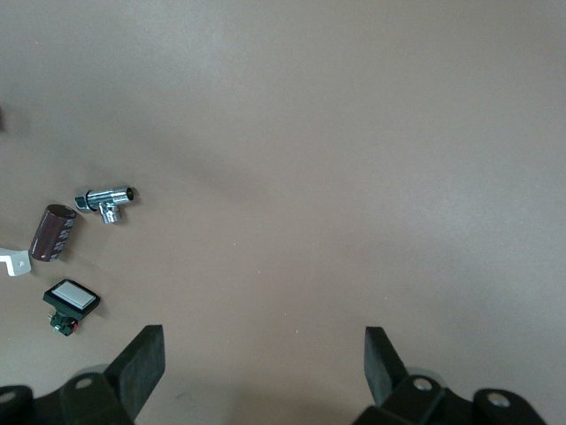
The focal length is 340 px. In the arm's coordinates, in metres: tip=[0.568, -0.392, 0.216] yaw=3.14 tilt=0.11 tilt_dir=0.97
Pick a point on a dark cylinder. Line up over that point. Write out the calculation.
Dark cylinder: at (57, 220)
Spot straight below the gripper: (288, 237)
Gap right in the picture ≈ -0.252 m
Gap up in the picture ≈ 0.025 m
Picture right, in the arm's axes = (cos(yaw), sin(yaw)) = (cos(3.14), sin(3.14)) = (-1.000, 0.002)
Picture up, in the arm's axes = (-sin(yaw), cos(yaw)) = (-0.002, -1.000)
Move = gap right × picture right + gap up × picture up = -0.252 × (-1.000, 0.002) + 0.025 × (-0.002, -1.000) = (0.252, -0.026) m
Target = tip + move = (0.568, -0.392) + (0.252, -0.026) = (0.820, -0.418) m
Distance to move = √(0.252² + (-0.026)²) = 0.253 m
Lined up already (within 0.02 m)? 0.253 ≥ 0.02, so no
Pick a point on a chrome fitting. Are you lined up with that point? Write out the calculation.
Chrome fitting: at (104, 201)
Spot straight below the gripper: (288, 237)
Gap right in the picture ≈ -0.198 m
Gap up in the picture ≈ 0.045 m
Picture right, in the arm's axes = (cos(yaw), sin(yaw)) = (cos(3.14), sin(3.14)) = (-1.000, 0.002)
Picture up, in the arm's axes = (-sin(yaw), cos(yaw)) = (-0.002, -1.000)
Move = gap right × picture right + gap up × picture up = -0.198 × (-1.000, 0.002) + 0.045 × (-0.002, -1.000) = (0.198, -0.045) m
Target = tip + move = (0.568, -0.392) + (0.198, -0.045) = (0.766, -0.437) m
Distance to move = √(0.198² + (-0.045)²) = 0.203 m
Lined up (within 0.02 m)? 0.203 ≥ 0.02, so no
